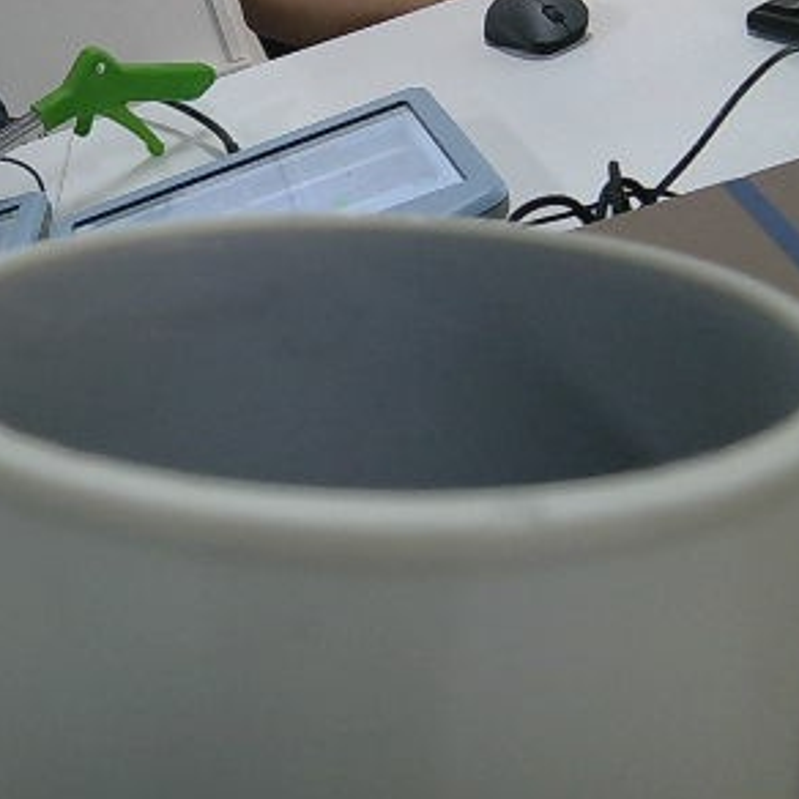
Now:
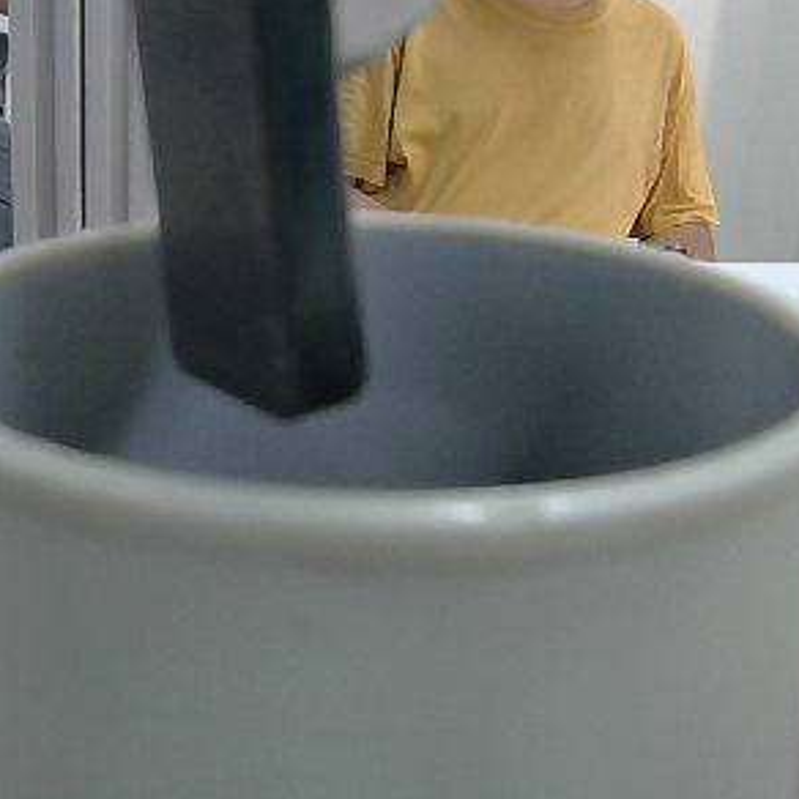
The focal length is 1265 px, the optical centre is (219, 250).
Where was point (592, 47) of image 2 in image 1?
out of view
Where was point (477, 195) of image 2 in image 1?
out of view
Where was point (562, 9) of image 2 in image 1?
out of view
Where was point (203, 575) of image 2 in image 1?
moved
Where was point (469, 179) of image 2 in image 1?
out of view
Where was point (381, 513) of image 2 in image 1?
on the gripper
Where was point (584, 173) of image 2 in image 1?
out of view
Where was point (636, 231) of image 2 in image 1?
out of view
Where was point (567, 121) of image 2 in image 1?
out of view
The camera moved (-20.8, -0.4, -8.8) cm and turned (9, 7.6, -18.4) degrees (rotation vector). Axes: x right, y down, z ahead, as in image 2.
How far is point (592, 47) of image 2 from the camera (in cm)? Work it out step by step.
Same point in image 1: out of view, so can't triangulate
Estimated depth ≈ 157.1 cm
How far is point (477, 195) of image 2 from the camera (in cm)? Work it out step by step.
Same point in image 1: out of view, so can't triangulate
Estimated depth ≈ 154.6 cm
